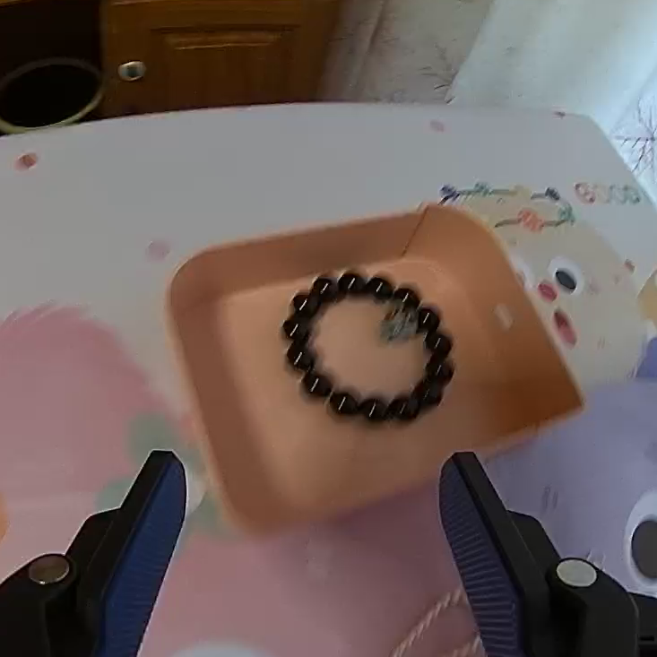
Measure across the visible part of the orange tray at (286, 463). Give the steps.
Real span: about 13.3 cm
Opposite edges: (338, 226), (408, 486)
Span in pixels = sqrt((408 - 338)^2 + (486 - 226)^2) = 269 px
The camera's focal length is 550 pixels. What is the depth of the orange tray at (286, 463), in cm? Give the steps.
Distance from the camera = focal length * real span / span in pixels = 550 * 13.3 / 269 = 27.2 cm
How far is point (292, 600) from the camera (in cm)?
22.4
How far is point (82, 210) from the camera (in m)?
0.30
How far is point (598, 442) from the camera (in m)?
0.29
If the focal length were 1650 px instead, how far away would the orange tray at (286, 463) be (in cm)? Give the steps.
Distance from the camera = focal length * real span / span in pixels = 1650 * 13.3 / 269 = 81.6 cm
